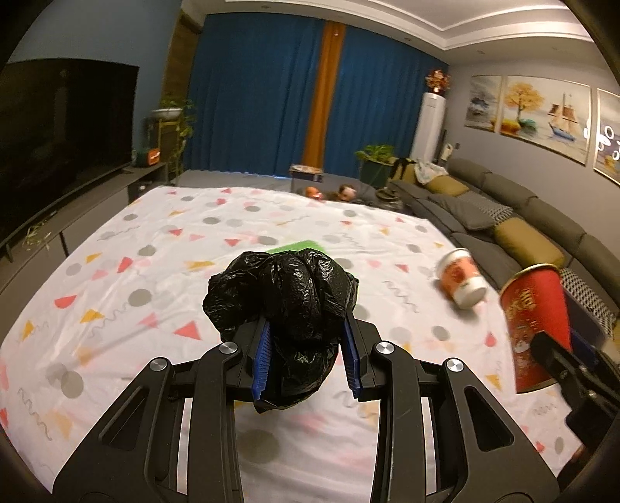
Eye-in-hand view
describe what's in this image A gripper holds a crumpled black plastic bag over a table with a patterned white cloth and two paper cups, in a living room with a TV, blue curtains and a grey sofa.
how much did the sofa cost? Can't tell from the photo.
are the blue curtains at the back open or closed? The blue curtains are closed.
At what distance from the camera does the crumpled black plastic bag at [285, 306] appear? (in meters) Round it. 0.1
